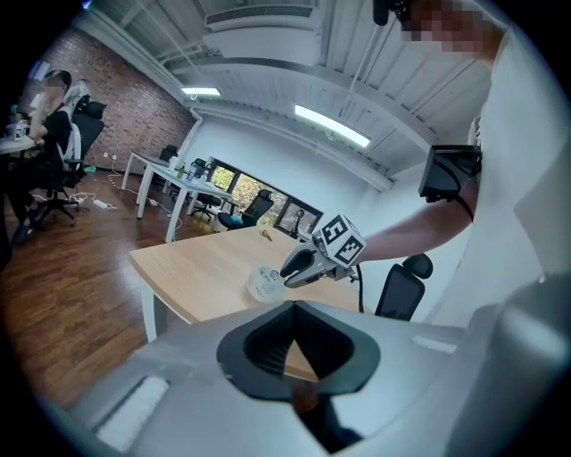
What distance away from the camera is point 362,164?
87.01 inches

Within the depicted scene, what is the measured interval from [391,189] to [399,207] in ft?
1.968

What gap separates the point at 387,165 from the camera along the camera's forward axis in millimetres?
2328

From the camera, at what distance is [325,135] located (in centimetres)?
248.4

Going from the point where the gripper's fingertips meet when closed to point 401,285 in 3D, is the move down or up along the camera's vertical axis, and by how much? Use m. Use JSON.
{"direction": "down", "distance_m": 0.244}

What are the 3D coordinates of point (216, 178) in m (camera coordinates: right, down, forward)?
(-1.960, -1.402, 3.289)

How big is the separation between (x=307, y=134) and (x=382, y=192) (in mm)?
1936

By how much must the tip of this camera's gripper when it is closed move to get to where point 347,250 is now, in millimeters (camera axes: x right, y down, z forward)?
(103, -14, 129)

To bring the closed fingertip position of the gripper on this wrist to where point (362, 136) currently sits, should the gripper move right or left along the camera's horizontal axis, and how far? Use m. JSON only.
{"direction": "right", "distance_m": 0.961}

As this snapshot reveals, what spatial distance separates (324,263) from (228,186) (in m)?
3.623

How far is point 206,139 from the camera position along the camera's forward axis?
9.796 ft

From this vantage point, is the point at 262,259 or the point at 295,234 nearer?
the point at 262,259

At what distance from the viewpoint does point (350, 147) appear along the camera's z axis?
2551 mm

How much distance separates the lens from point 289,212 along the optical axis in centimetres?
325.4

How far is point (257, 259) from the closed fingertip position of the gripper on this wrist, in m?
0.430

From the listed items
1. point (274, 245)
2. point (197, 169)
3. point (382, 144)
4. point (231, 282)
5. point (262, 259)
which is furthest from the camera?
point (197, 169)

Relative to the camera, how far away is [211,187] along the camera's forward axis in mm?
1626

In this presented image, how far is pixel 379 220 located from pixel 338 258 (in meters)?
2.371

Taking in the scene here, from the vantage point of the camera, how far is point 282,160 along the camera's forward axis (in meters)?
2.932

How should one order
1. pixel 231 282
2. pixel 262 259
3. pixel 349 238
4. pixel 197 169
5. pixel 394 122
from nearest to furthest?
1. pixel 349 238
2. pixel 231 282
3. pixel 262 259
4. pixel 394 122
5. pixel 197 169

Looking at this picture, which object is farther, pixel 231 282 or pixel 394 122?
pixel 394 122

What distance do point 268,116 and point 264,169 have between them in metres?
1.201

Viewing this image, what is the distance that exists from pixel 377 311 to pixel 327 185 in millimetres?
2784

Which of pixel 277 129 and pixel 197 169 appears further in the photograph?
pixel 197 169

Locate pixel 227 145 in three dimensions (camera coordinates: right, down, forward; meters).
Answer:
(-1.559, -2.185, 2.980)

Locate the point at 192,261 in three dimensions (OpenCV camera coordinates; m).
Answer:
(-0.241, 0.080, 0.292)

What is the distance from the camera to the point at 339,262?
248 millimetres
